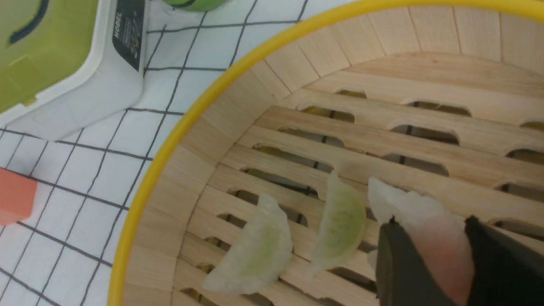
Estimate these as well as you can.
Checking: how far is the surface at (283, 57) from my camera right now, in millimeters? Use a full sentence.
In camera coordinates, the surface at (283, 57) has a depth of 210 mm.
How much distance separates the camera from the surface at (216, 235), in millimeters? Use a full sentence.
The camera is separated from the surface at (216, 235) by 212 mm.
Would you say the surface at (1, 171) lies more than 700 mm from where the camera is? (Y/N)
N
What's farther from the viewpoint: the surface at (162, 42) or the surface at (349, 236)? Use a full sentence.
Of the surface at (162, 42) and the surface at (349, 236), the more remote from the camera is the surface at (162, 42).
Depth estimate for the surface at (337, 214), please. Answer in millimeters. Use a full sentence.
From the viewpoint of this photo, the surface at (337, 214) is 177 mm away.
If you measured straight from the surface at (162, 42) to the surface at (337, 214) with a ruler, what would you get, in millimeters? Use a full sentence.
The direct distance between the surface at (162, 42) and the surface at (337, 214) works out to 275 mm.
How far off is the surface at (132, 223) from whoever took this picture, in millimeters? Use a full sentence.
The z-distance from the camera to the surface at (132, 223) is 193 mm.
